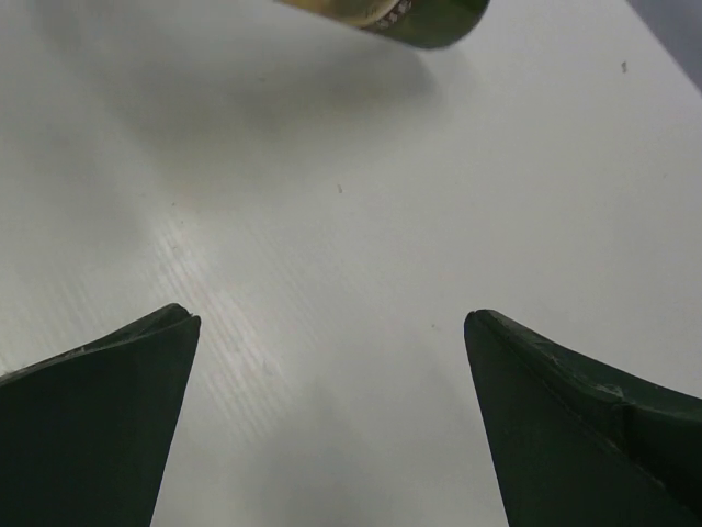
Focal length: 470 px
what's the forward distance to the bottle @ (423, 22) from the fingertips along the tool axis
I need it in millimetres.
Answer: 202 mm
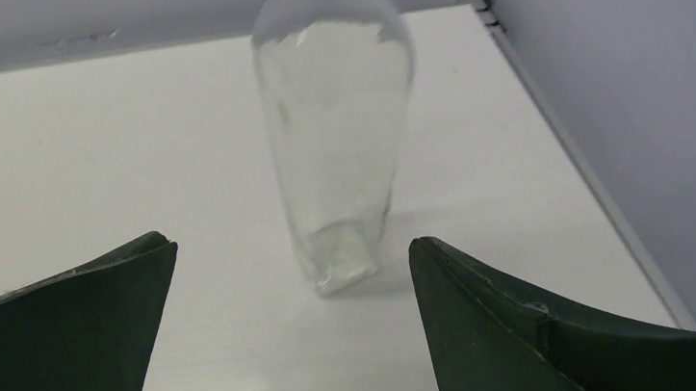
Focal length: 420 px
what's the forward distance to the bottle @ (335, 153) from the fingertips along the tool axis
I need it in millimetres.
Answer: 58 mm
